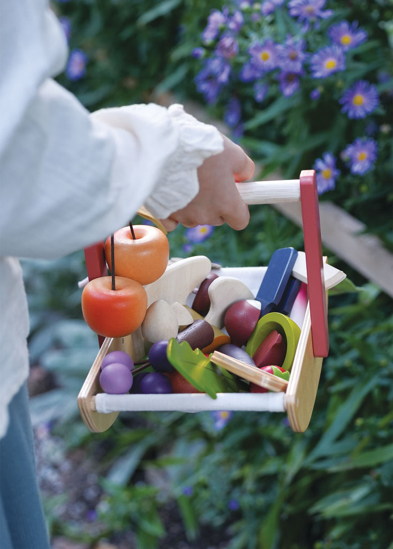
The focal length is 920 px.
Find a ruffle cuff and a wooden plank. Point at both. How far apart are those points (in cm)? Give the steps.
Ruffle cuff: at (183, 163), depth ≈ 73.9 cm
Wooden plank: at (315, 261), depth ≈ 82.0 cm
Difference in the image plane ≈ 14.0 cm
Depth difference = 82.0 − 73.9 = 8.1 cm
Distance = √(difference in the image plane² + depth difference²) = √(14.0² + 8.1²) = 16.2 cm
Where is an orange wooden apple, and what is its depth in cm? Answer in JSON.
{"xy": [114, 305], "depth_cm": 81.1}
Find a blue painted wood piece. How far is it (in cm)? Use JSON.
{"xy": [276, 279], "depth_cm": 91.1}
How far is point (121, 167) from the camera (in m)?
0.71
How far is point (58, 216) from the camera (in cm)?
68.7
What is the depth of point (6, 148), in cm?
66.7
